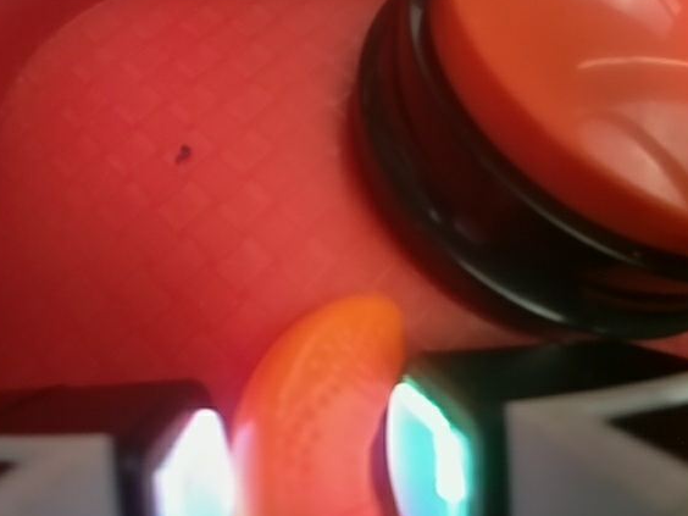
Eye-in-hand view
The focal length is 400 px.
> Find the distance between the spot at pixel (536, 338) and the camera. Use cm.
About 7.5 centimetres.
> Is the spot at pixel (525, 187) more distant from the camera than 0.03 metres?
Yes.
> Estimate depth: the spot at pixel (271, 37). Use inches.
About 3.5 inches.
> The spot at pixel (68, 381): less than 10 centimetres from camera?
Yes.
